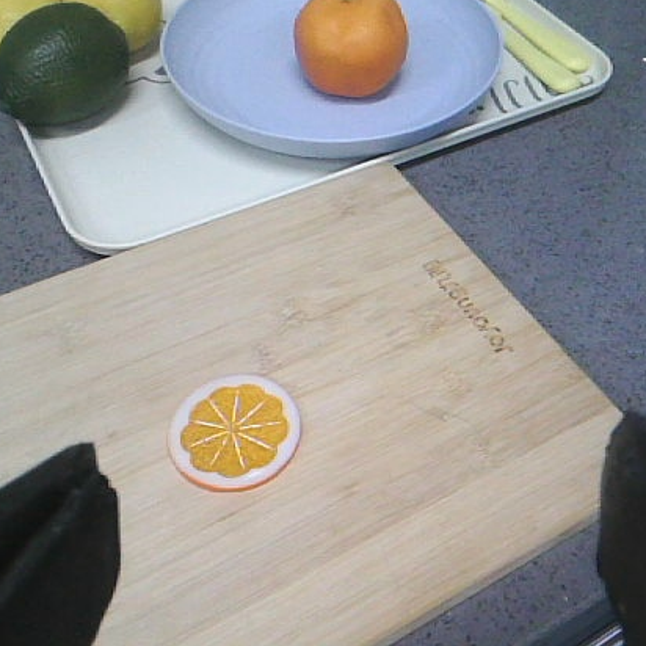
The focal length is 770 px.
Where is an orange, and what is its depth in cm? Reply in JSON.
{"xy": [350, 35], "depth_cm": 47.3}
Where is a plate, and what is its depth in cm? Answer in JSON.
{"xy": [228, 54], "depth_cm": 55.4}
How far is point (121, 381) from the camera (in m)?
0.356
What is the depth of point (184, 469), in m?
0.325
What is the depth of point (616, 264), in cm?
42.5
